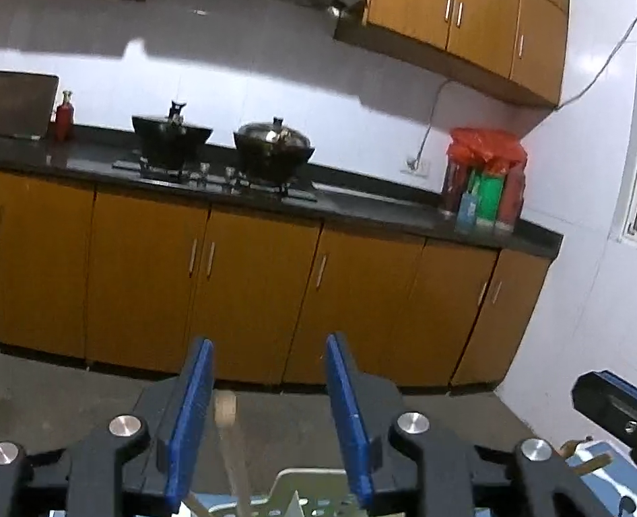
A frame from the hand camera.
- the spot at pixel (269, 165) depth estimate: 152.0 cm
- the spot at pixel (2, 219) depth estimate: 109.8 cm
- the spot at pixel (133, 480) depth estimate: 6.7 cm
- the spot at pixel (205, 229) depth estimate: 131.3 cm
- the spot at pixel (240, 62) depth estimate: 168.6 cm
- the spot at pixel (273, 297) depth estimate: 145.7 cm
